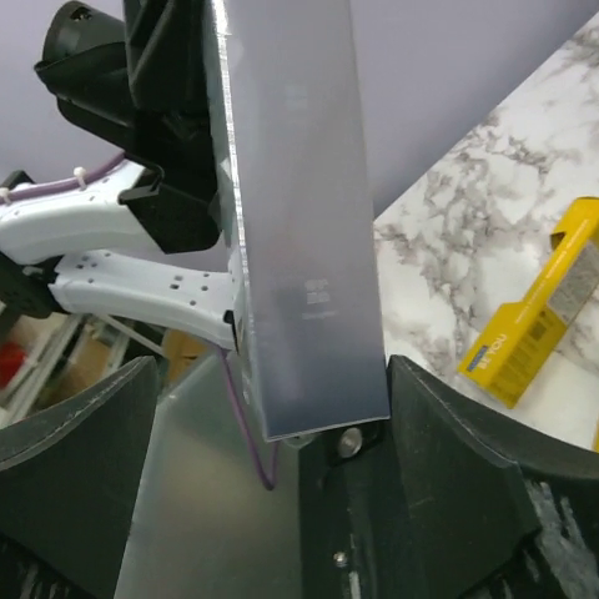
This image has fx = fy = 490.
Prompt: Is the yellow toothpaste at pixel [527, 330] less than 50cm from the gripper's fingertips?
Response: yep

